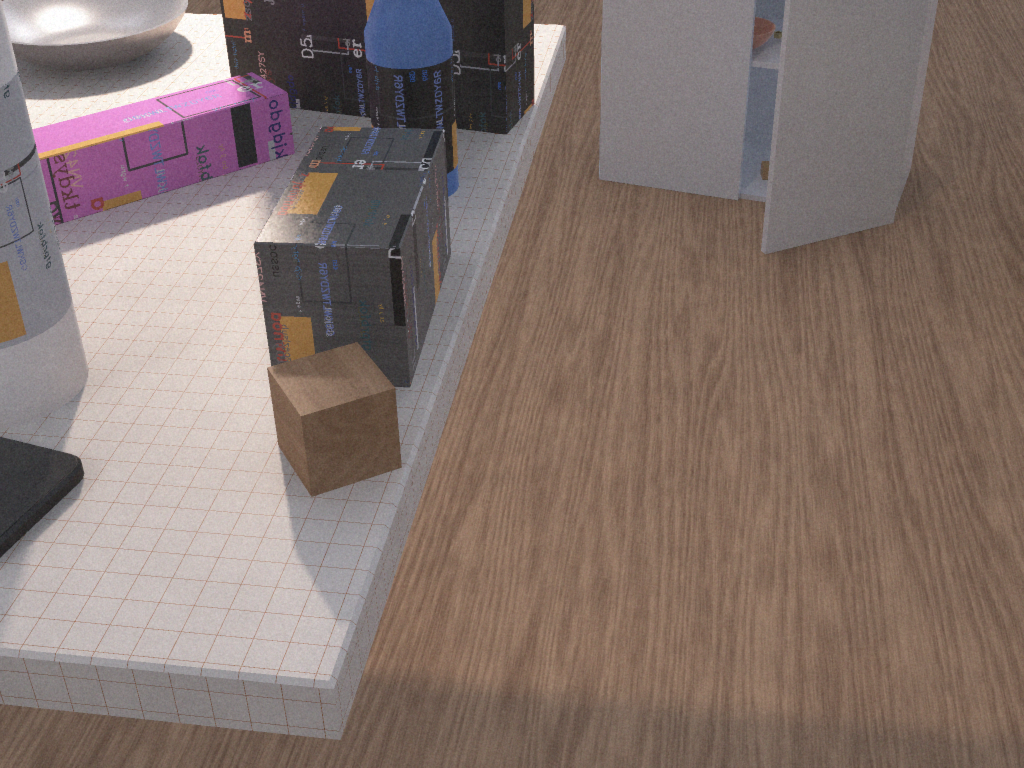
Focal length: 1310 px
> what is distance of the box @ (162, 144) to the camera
0.78 metres.
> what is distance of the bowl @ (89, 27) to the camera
1.03 metres.
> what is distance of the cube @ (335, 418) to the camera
0.53 metres.
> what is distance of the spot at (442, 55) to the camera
0.73 metres.
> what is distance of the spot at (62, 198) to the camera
0.75 metres.
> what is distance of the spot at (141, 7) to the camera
1.04 metres.
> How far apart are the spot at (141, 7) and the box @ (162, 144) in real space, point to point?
0.32 metres.
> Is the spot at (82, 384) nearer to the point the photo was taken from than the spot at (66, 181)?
Yes.
